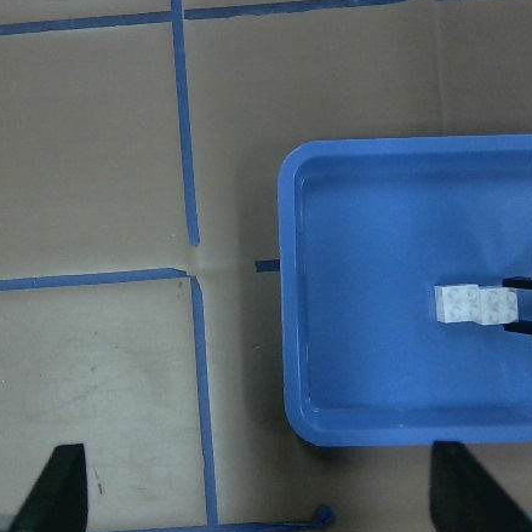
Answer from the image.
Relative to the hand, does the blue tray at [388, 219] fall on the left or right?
That's right.
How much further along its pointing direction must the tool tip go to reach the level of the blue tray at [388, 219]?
Approx. 14.4 in.
